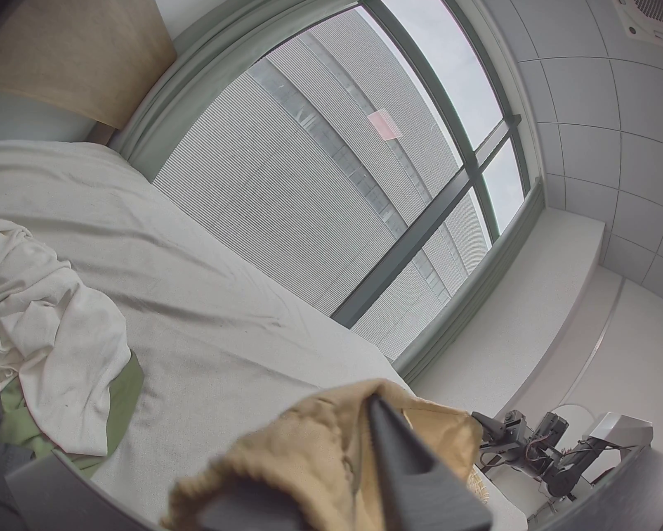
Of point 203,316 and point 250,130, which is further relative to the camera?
point 250,130

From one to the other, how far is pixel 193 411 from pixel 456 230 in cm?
181.4

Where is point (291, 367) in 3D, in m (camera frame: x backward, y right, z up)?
(-0.470, -0.096, -0.240)

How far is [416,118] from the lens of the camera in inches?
47.53

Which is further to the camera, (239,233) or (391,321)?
(391,321)

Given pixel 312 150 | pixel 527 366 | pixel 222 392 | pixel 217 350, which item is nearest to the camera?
pixel 222 392

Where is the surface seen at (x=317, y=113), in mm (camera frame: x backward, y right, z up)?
(-993, -82, 796)

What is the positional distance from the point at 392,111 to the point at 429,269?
1117 mm

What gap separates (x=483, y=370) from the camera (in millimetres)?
1434

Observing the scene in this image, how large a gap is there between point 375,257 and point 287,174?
0.765 meters

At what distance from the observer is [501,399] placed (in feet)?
3.953

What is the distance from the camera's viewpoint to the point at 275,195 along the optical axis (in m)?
1.051

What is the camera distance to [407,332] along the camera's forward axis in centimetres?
164.9

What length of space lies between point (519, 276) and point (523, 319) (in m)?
0.468

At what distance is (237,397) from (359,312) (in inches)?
45.06

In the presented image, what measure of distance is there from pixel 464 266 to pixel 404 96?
141.4 centimetres

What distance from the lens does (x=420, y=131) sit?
4.080ft

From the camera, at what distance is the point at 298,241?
46.25 inches

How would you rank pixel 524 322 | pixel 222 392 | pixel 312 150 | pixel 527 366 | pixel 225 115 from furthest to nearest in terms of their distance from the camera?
pixel 524 322
pixel 527 366
pixel 312 150
pixel 225 115
pixel 222 392

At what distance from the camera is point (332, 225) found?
4.039 ft

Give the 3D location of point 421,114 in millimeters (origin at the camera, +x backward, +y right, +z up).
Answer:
(-1209, 592, 1034)

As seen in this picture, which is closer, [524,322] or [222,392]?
[222,392]

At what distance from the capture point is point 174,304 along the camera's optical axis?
1.104 ft
